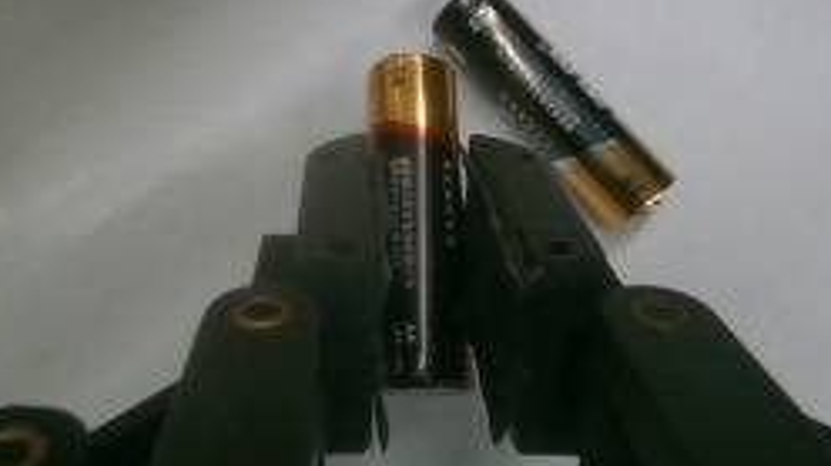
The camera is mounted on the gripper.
What's the black-and-copper battery seen at 618,179's width, in millimeters? Return JSON.
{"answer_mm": 12}
Can you tell how far the black-and-copper battery seen at 618,179 is from the camera, in millimeters? Return JSON.
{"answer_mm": 124}
What is the longest dimension of the black-and-copper battery seen at 618,179, in millimeters? Return JSON.
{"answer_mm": 50}
